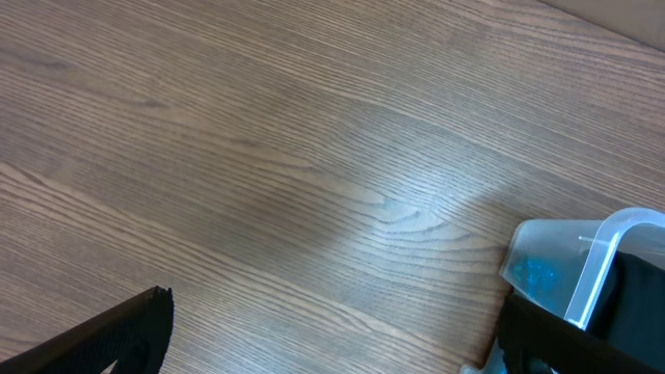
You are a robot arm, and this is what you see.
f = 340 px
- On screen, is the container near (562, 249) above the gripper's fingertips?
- Yes.
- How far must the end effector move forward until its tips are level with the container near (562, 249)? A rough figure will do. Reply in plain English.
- To be level with the container near (562, 249), the gripper must still advance 16 cm.
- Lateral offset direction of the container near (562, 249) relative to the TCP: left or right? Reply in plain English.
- Relative to the gripper, the container near (562, 249) is on the right.
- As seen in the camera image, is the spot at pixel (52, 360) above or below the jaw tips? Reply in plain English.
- In the camera image, the spot at pixel (52, 360) is below the jaw tips.
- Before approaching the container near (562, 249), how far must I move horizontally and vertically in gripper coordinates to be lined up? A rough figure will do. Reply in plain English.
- In the gripper frame, pointing the fingers straight at the container near (562, 249) calls for a shift of 19 cm to the right and 10 cm down.
